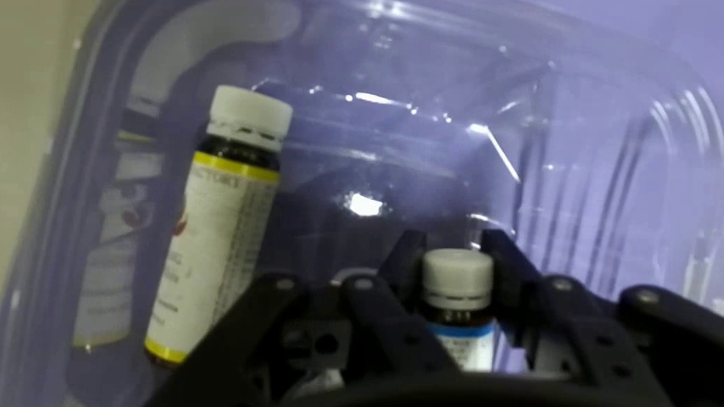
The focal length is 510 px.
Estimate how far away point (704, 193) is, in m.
0.218
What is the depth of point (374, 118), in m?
0.174
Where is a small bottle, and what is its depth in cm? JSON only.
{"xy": [233, 178], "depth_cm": 14.4}
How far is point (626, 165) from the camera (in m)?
0.205
